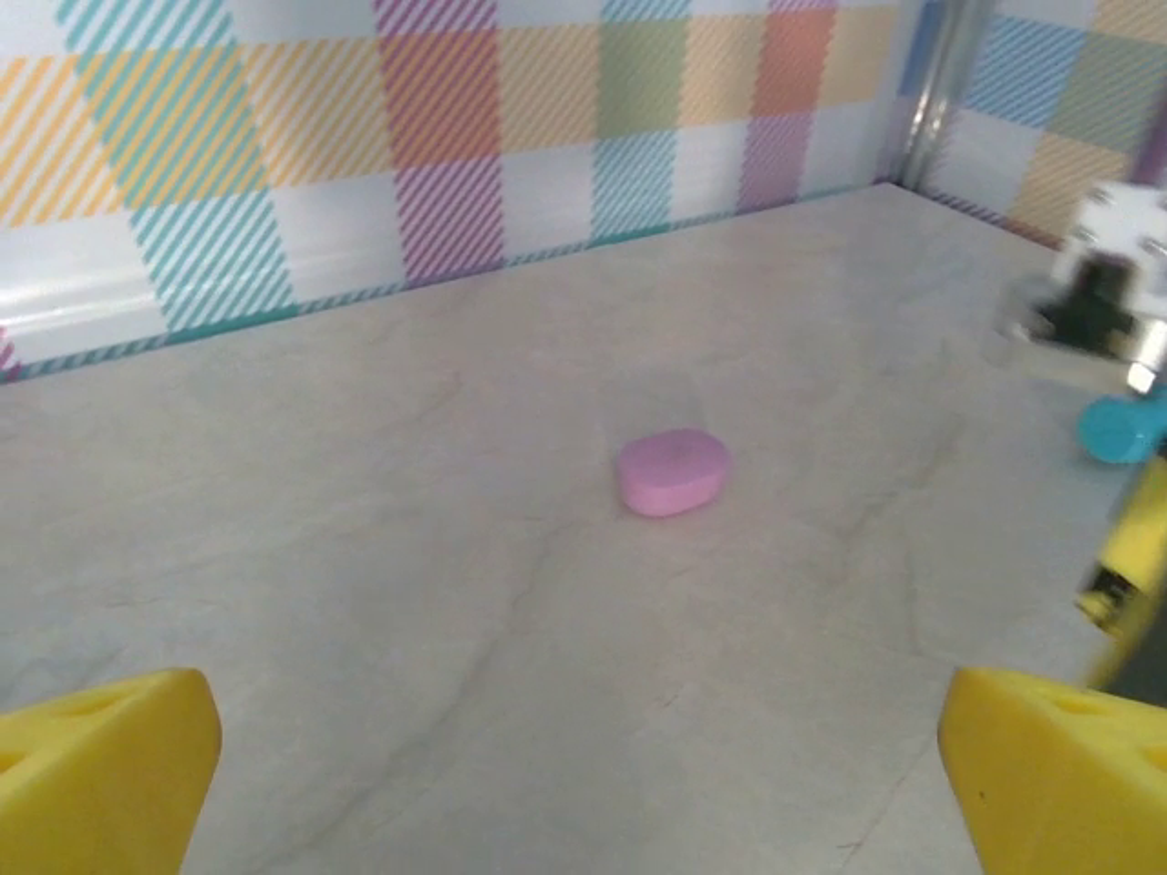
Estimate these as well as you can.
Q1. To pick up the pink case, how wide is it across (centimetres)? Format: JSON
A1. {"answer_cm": 6.0}

